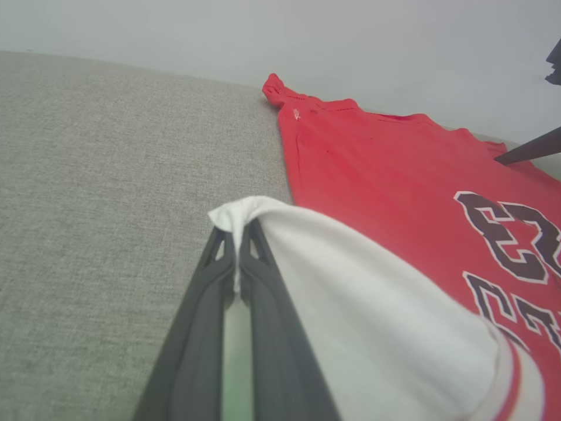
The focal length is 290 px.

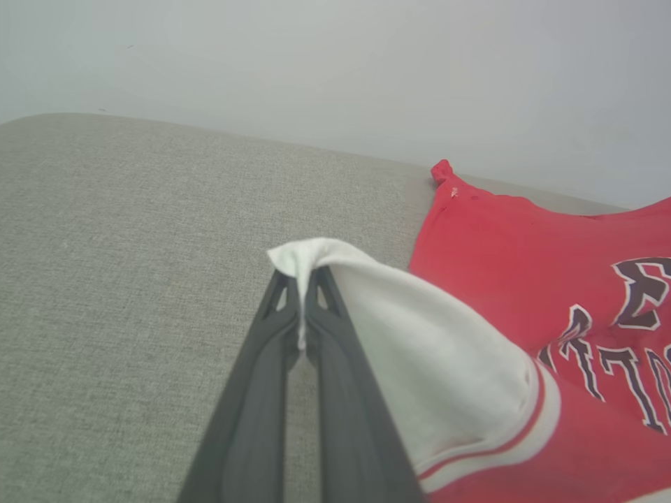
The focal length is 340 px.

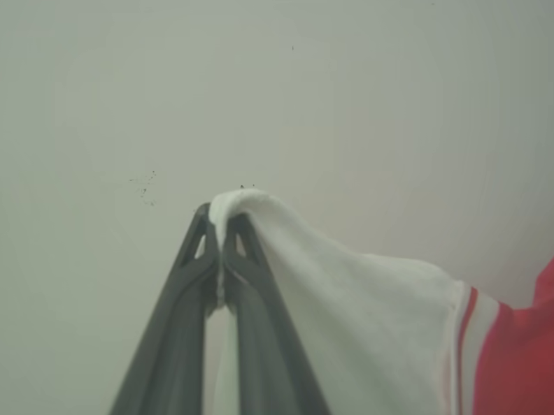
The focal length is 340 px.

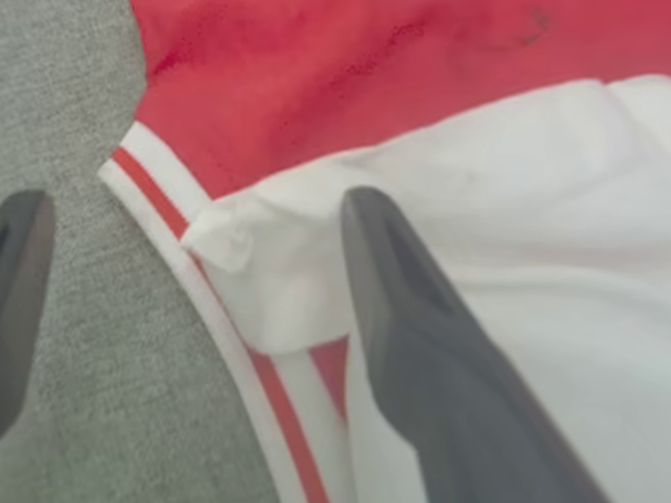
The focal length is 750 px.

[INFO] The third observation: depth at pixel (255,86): 15.2 inches.
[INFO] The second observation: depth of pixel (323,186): 13.7 inches.
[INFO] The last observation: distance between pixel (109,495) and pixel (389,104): 3.9 inches.
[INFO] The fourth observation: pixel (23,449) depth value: 5.3 inches.
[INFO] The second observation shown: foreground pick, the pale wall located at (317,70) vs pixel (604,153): The pale wall located at (317,70).
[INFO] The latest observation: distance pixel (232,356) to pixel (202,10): 3.1 inches.
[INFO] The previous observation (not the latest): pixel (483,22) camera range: 16.1 inches.
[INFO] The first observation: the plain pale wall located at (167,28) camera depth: 17.1 inches.
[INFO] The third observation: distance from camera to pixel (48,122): 13.7 inches.
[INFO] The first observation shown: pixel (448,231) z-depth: 8.5 inches.
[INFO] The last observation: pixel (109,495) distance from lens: 5.3 inches.
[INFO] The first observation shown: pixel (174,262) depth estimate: 5.7 inches.
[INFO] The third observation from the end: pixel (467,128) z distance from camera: 23.7 inches.
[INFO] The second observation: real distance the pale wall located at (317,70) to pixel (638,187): 26.4 inches.
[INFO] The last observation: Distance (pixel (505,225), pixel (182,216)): 2.5 inches.
